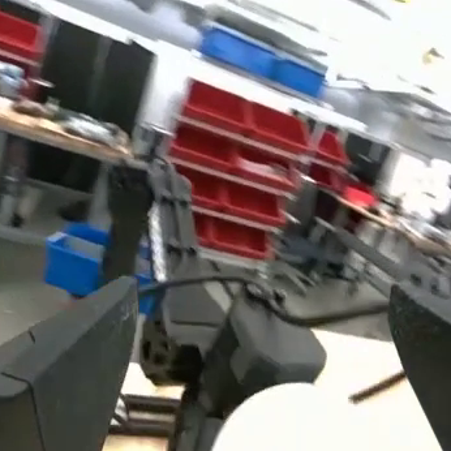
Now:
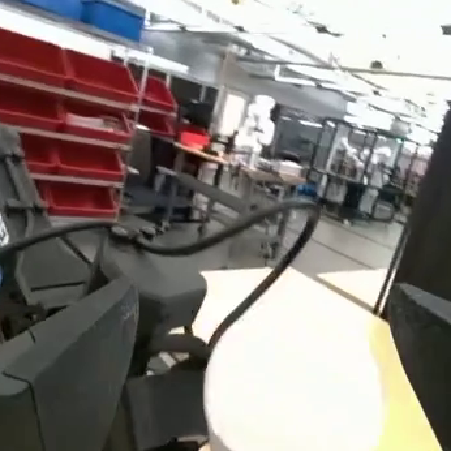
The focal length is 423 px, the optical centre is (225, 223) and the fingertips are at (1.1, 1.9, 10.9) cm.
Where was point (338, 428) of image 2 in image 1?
out of view
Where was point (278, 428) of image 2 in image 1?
out of view
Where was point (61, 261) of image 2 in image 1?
[203, 302]
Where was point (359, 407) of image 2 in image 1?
out of view
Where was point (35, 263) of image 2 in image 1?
[179, 301]
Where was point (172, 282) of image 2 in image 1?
[291, 350]
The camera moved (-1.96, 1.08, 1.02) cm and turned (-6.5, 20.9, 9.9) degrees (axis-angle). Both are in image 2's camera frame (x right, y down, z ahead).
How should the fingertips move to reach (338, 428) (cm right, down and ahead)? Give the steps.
In image 1: out of view, so can't triangulate
Estimated depth ≈ 12.3 cm
Right of the camera = (x - centre x) * depth / focal length = (338 - 225) * 12.3 / 423 = 3.3 cm
Down from the camera = (y - centre y) * depth / focal length = (428 - 223) * 12.3 / 423 = 6.0 cm
Offset = (right, down, depth) - fingertips = (3.3, 6.0, 12.3) - (1.1, 1.9, 10.9) = (2.2, 4.1, 1.4) cm
Between the fingers? no
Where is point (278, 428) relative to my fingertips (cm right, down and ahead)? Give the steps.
In image 1: out of view, so can't triangulate
Estimated depth ≈ 12.4 cm
Right of the camera = (x - centre x) * depth / focal length = (278 - 225) * 12.4 / 423 = 1.6 cm
Down from the camera = (y - centre y) * depth / focal length = (428 - 223) * 12.4 / 423 = 6.0 cm
Offset = (right, down, depth) - fingertips = (1.6, 6.0, 12.4) - (1.1, 1.9, 10.9) = (0.5, 4.1, 1.5) cm
Between the fingers? no
